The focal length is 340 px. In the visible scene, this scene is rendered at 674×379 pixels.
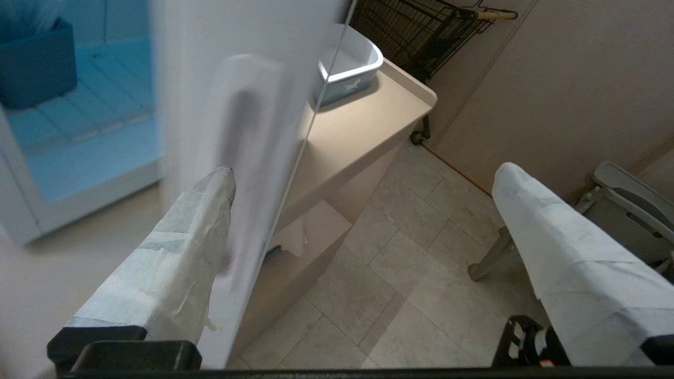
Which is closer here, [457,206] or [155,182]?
[155,182]

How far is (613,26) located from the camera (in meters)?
1.504

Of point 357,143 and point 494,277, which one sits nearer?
point 357,143

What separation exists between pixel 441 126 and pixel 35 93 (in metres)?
2.092

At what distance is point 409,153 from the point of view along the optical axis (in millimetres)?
2256

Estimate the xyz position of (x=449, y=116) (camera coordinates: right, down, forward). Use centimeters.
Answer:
(68.8, -48.4, 212.3)

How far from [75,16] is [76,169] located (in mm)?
226

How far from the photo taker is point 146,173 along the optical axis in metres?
0.390

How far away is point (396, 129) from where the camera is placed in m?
0.711

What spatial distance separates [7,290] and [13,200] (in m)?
0.096

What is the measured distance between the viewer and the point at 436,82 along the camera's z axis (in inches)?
81.33

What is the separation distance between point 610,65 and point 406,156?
110.3 cm

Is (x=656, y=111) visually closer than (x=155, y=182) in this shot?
No

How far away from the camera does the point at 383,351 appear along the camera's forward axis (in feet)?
4.461

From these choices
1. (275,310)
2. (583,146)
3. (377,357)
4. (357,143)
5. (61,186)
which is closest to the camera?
(61,186)

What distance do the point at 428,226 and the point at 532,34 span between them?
3.604 ft

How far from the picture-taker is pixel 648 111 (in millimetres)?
1579

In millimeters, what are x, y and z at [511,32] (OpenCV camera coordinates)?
(877, -822, 1730)

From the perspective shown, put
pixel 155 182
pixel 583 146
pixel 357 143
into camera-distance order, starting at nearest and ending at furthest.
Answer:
1. pixel 155 182
2. pixel 357 143
3. pixel 583 146

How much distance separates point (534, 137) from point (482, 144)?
286 mm

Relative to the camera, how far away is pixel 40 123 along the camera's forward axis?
374 mm

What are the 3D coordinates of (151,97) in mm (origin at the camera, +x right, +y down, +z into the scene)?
(-253, -131, 460)

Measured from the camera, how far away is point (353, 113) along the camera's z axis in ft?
2.276
